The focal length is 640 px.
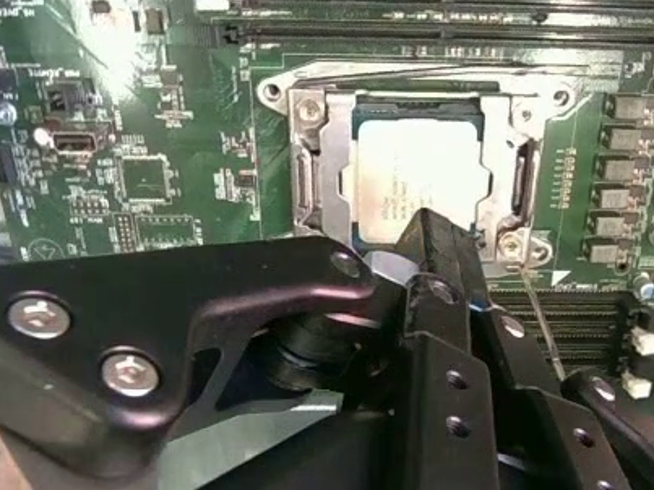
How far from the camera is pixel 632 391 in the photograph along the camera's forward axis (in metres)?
0.233

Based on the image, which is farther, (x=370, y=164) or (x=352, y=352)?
(x=370, y=164)

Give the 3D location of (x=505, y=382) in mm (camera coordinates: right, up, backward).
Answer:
(30, -23, -105)

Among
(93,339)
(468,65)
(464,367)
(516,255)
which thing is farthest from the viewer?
(516,255)

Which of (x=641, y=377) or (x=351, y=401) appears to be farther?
(x=641, y=377)

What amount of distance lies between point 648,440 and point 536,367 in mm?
22

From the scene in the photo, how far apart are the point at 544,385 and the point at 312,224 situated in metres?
0.135

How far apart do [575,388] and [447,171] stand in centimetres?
11.6

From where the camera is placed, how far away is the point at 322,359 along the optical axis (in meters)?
0.110

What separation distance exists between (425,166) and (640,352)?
0.352 feet

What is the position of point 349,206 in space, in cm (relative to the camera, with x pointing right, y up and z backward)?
(0.8, 1.3, -22.3)

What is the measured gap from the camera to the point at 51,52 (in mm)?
217

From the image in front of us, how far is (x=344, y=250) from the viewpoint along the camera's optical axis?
0.385ft

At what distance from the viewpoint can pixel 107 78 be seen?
219 mm

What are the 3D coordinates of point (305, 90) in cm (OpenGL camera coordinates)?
(-0.6, 5.0, -21.1)

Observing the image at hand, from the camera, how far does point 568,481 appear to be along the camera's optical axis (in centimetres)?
7.9

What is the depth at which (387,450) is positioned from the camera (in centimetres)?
8.1

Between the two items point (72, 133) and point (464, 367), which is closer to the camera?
point (464, 367)

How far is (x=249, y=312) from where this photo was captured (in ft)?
0.310

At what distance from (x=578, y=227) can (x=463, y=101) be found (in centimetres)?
6.5

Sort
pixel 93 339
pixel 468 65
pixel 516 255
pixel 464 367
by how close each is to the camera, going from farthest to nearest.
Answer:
pixel 516 255, pixel 468 65, pixel 464 367, pixel 93 339

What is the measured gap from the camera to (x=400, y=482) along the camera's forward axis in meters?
0.069

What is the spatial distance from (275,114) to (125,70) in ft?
0.161
